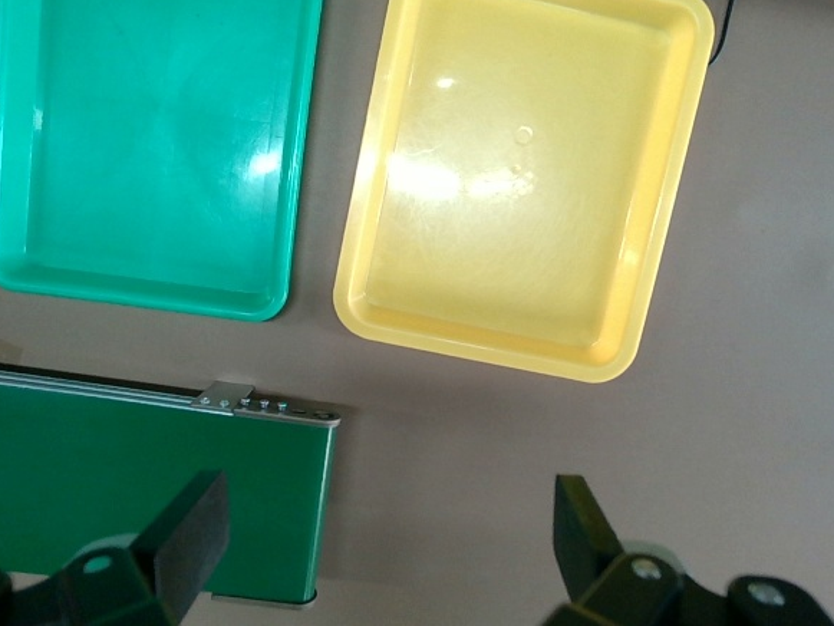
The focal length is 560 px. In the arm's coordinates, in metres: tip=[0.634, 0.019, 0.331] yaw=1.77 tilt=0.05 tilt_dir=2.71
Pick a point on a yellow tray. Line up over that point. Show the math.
Yellow tray: at (539, 79)
Where the gripper would land: (405, 327)
Gap right in the image ≈ 0.119 m
Gap up in the image ≈ 0.211 m
Image right, in the arm's axes = (cos(yaw), sin(yaw)) = (cos(1.77), sin(1.77)) = (-0.198, 0.980)
Image up, in the arm's axes = (-sin(yaw), cos(yaw)) = (-0.980, -0.198)
Move = gap right × image right + gap up × image up = 0.119 × (-0.198, 0.980) + 0.211 × (-0.980, -0.198) = (-0.230, 0.075) m
Target = tip + move = (0.634, 0.019) + (-0.230, 0.075) = (0.404, 0.094) m
Length of the move = √((-0.230)² + 0.075²) = 0.242 m
Lined up before the move (within 0.02 m)? 0.242 ≥ 0.02, so no
